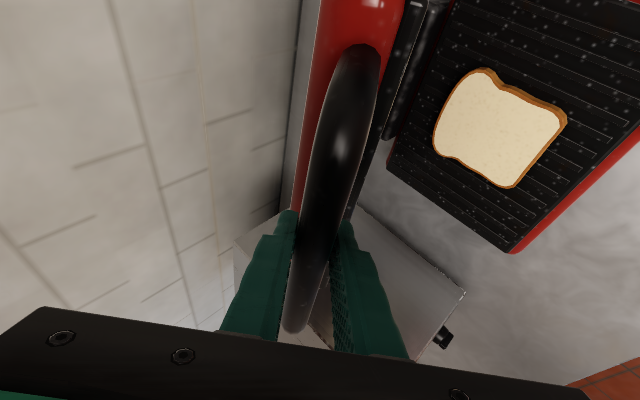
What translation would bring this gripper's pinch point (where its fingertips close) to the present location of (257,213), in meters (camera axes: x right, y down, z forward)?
(-0.162, 0.015, 0.647)

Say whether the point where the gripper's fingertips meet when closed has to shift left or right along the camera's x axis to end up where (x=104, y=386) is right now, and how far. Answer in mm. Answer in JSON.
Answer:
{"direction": "left", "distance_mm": 33}

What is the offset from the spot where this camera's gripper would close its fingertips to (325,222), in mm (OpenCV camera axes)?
(7, -10, -52)

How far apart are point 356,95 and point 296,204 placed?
0.440 ft

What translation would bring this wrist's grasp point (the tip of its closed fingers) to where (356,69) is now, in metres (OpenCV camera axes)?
(0.019, -0.075, -0.073)

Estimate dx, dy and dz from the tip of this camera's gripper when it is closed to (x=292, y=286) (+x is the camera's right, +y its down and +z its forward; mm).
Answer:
(-14, 35, -1)

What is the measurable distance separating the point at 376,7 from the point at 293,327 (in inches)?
8.42

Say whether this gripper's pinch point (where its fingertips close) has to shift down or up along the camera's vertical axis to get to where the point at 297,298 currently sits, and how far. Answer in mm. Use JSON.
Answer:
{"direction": "down", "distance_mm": 44}

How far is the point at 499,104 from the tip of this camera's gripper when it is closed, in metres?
0.258

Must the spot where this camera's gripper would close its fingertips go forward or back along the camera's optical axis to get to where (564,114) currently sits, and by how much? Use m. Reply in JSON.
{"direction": "forward", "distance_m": 0.099}

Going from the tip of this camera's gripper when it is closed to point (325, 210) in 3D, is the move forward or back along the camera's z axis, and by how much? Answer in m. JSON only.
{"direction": "back", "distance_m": 0.059}

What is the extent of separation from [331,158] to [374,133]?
0.260 ft

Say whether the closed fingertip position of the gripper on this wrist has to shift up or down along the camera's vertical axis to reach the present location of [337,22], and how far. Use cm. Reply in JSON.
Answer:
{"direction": "up", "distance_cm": 10.5}

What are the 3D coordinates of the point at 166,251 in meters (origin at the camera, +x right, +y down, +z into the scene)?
(-0.327, 0.110, 0.684)

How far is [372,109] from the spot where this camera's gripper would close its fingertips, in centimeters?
9.8

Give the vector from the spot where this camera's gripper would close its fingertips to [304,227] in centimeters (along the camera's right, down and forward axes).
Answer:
(-0.4, -0.7, -4.4)

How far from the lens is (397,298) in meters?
0.512

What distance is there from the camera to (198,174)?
24.24 inches

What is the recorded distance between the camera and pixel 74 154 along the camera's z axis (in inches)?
16.98

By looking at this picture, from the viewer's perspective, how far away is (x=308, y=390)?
63 mm
